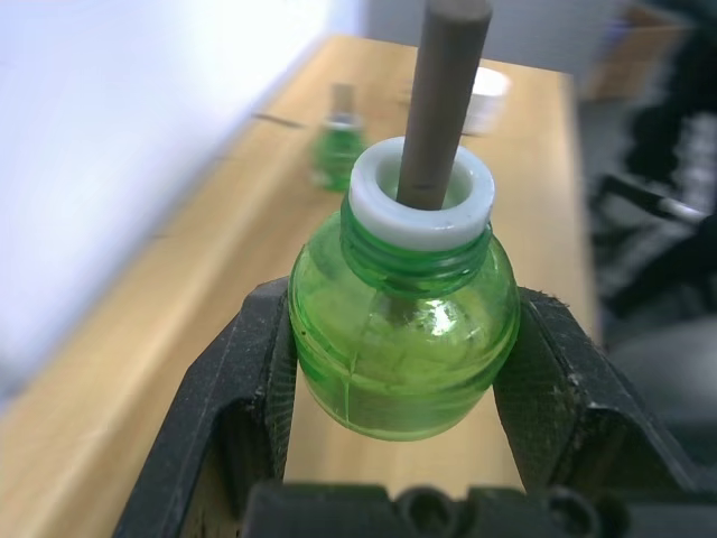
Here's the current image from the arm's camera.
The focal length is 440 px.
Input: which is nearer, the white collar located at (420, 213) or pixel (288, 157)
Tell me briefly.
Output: The white collar located at (420, 213) is closer.
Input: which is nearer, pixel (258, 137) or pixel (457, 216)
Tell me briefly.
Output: Pixel (457, 216) is closer.
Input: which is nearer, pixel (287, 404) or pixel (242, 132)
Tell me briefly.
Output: Pixel (287, 404) is closer.
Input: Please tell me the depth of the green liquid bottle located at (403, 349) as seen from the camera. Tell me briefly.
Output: 6.8 centimeters.
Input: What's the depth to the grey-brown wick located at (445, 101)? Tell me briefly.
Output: Estimated at 5.6 centimeters.
